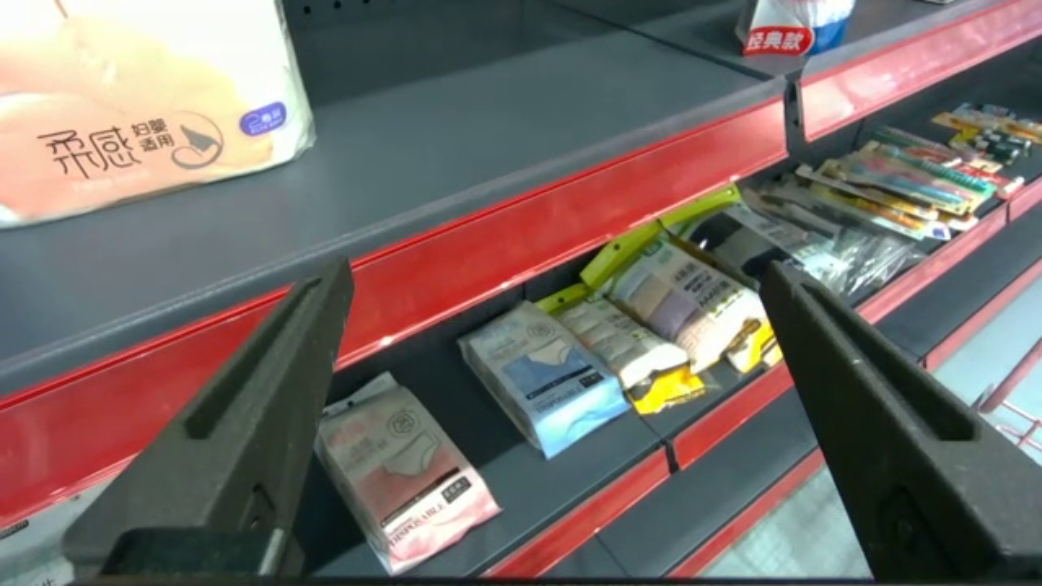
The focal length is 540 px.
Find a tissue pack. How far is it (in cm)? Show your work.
Position in the image: (551, 383)
Edges: (501, 407), (581, 345)
Size in pixels = √((581 − 501)² + (407 − 345)²) = 101 px
True size ≈ 12.6 cm
Depth = focal length × true size ÷ size in pixels = 540 × 12.6 ÷ 101 = 67.4 cm
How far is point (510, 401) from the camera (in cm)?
62.7
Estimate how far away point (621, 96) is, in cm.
32.8
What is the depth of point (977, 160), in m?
1.04
